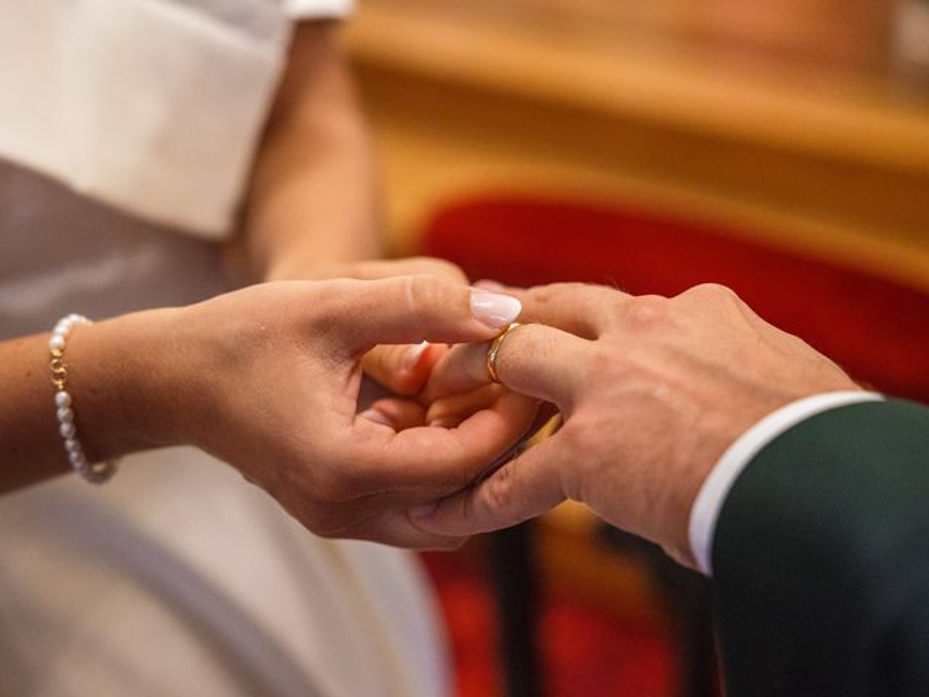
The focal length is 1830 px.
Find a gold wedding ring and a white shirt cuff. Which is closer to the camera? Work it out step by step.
Gold wedding ring: pixel (497, 350), depth ≈ 63.1 cm
White shirt cuff: pixel (745, 456), depth ≈ 55.3 cm
Compare the depths: 55.3 < 63.1
Answer: white shirt cuff
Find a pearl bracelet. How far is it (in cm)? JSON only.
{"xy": [66, 405], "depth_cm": 67.1}
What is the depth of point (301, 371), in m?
0.626
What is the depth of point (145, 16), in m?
0.775
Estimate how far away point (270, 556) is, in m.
0.831
